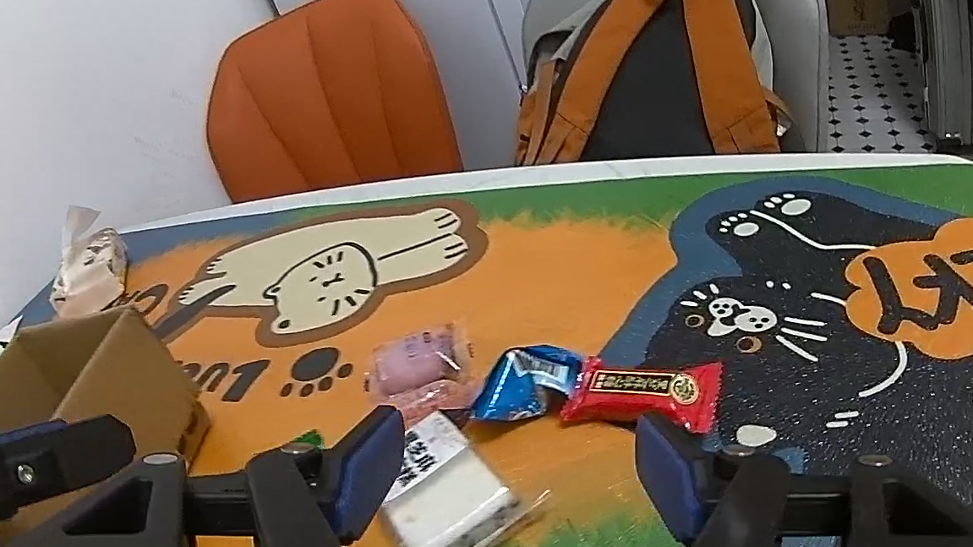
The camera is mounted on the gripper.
Sliding the blue packet at (520, 388) straight sideways in the image until it meets the red snack bar, which direction would it travel: left or right? Answer: Right
If this photo were cut into a left photo and a right photo, which one, right or left, would the red snack bar mostly be missing from? Answer: Left
